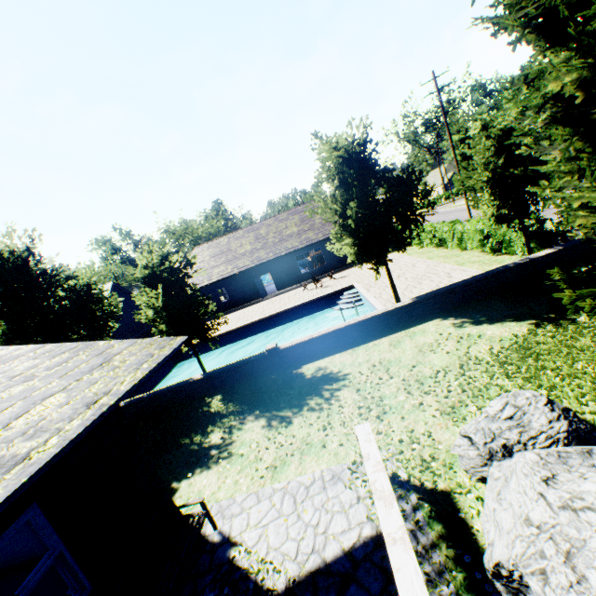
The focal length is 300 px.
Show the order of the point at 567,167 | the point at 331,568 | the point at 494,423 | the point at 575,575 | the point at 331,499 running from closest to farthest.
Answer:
the point at 575,575 < the point at 331,568 < the point at 494,423 < the point at 331,499 < the point at 567,167

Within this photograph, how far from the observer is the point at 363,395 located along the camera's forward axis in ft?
26.6

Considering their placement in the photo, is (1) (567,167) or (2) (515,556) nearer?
(2) (515,556)

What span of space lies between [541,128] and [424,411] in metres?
6.68

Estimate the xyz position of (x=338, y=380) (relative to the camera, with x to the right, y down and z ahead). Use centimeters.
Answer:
(127, 259, 938)

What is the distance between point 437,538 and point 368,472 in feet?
4.18

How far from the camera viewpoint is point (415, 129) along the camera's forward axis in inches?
2386

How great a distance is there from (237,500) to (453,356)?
21.3 feet

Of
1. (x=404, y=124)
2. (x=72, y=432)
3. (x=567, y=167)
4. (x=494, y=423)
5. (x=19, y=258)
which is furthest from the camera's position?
(x=404, y=124)

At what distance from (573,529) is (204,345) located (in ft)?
73.0

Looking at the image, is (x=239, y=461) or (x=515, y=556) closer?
(x=515, y=556)

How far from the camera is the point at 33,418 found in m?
3.61

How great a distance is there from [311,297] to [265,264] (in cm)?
1025

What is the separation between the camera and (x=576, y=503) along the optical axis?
279cm

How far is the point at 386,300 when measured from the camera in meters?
15.2

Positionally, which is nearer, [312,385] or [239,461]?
[239,461]

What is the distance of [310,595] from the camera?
4.11 metres

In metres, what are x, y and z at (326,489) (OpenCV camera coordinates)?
(0.54, 3.64, 5.67)

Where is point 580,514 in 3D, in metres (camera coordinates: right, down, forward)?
(2.58, 1.98, 2.72)

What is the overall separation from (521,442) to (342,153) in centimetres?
971

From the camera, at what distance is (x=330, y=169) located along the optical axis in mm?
11109

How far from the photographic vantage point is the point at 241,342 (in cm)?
2258

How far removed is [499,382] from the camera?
6.66m
